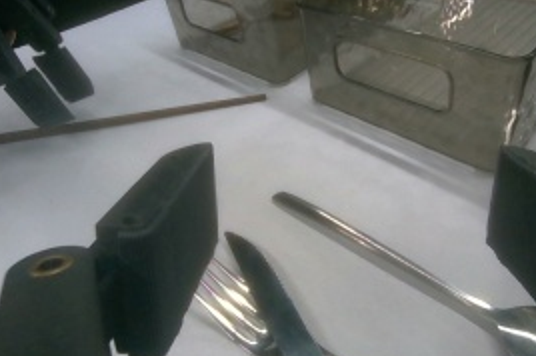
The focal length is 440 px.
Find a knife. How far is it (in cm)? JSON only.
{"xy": [287, 327], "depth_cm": 18.3}
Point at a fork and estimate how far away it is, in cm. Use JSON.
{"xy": [225, 297], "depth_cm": 20.8}
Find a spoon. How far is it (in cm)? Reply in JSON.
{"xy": [519, 327], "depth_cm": 18.2}
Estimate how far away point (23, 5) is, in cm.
29.7
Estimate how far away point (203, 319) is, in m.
0.201
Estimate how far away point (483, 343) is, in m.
0.179
